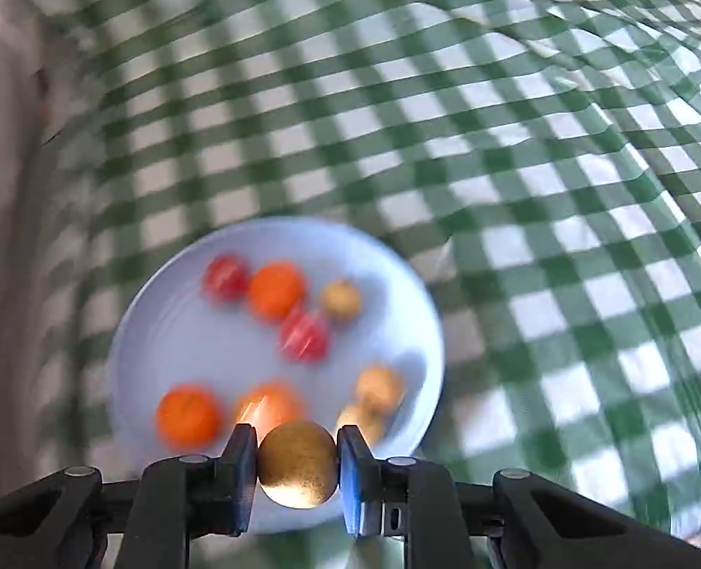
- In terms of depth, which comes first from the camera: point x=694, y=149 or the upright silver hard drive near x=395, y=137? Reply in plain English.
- I can't tell, because I don't see any upright silver hard drive.
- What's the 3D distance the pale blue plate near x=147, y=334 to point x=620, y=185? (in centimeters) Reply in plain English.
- 38.1 cm
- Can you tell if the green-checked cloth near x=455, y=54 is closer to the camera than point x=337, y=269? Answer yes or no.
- No
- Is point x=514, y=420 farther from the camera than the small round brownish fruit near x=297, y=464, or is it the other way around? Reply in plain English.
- That's point x=514, y=420.
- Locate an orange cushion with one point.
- I can't tell, because I don't see any orange cushion.
